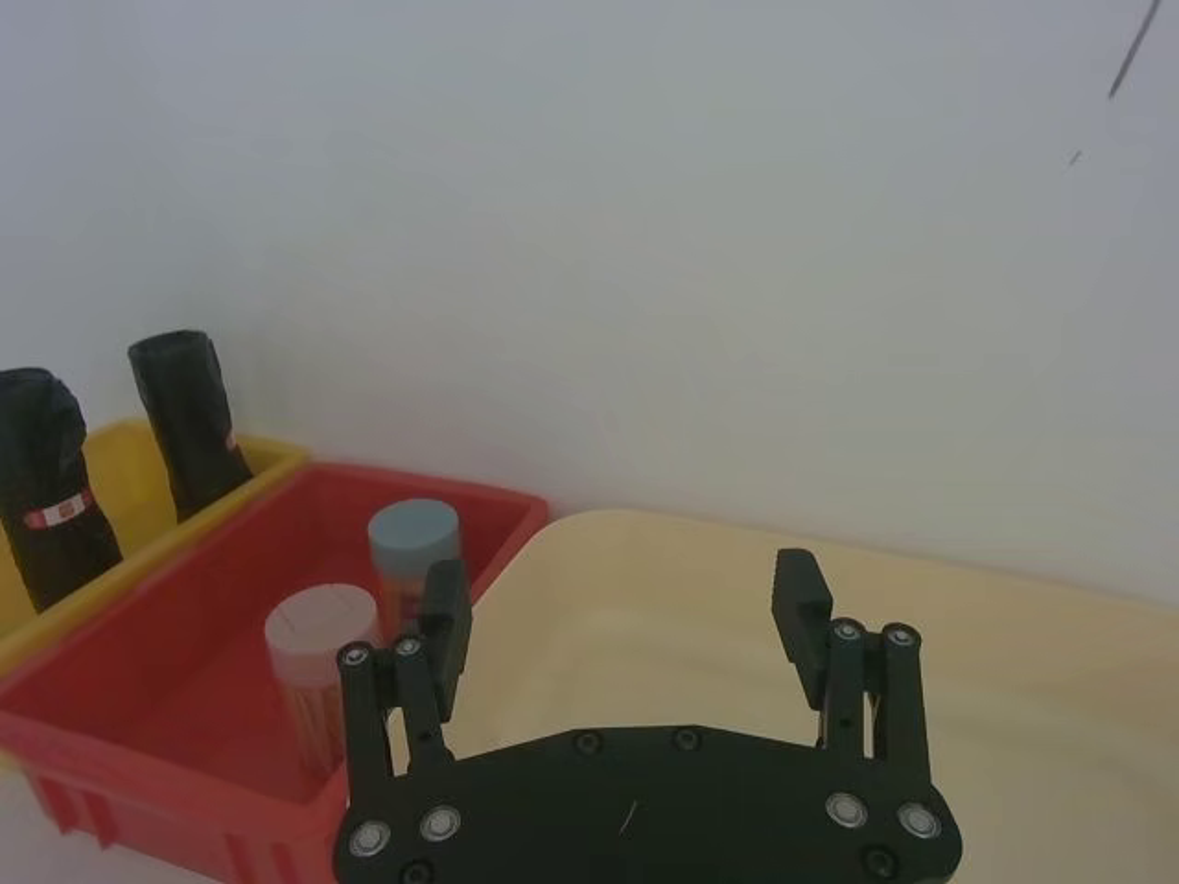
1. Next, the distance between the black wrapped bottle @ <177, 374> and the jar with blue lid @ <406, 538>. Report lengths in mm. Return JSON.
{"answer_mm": 175}
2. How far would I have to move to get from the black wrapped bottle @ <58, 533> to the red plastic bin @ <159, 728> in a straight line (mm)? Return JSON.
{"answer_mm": 116}
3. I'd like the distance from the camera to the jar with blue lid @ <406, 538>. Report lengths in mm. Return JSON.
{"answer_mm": 388}
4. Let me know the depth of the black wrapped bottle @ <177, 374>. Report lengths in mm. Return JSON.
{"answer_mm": 424}
